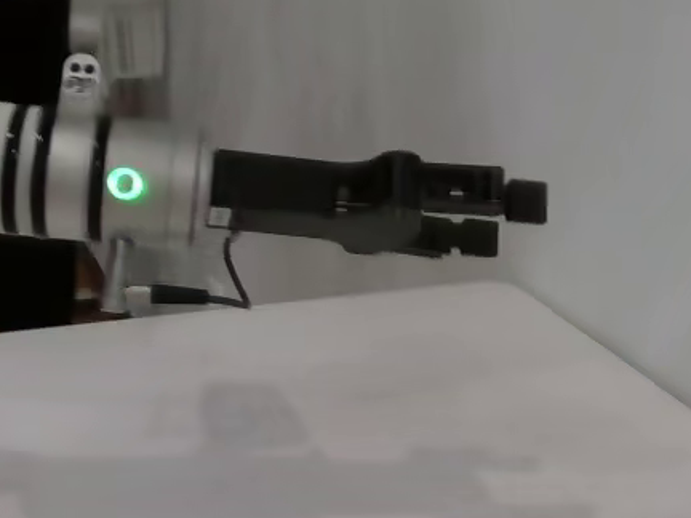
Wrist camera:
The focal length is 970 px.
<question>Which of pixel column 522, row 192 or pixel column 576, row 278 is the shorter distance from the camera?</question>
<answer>pixel column 522, row 192</answer>
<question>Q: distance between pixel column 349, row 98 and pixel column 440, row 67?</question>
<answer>approximately 0.203m</answer>
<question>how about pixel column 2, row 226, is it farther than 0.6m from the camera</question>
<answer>no</answer>
